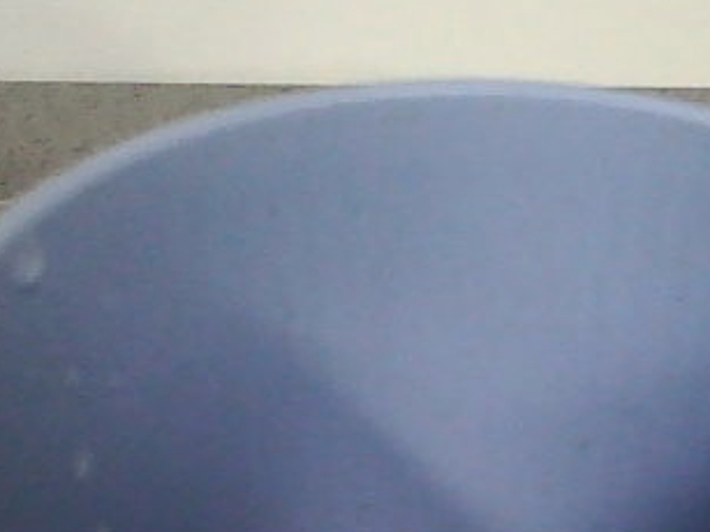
Of point column 269, row 17 and point column 542, row 264, the one in front from the camera's view is point column 542, row 264.
Of point column 556, row 54 and point column 412, row 440, the one in front from the camera's view is point column 412, row 440.
Of point column 459, row 324 and point column 17, row 86, the one in front from the camera's view is point column 459, row 324.
From where the picture was taken, point column 241, row 507 is about 131 millimetres away.
The actual distance between point column 459, row 324 and point column 241, row 507 is close to 32 millimetres.
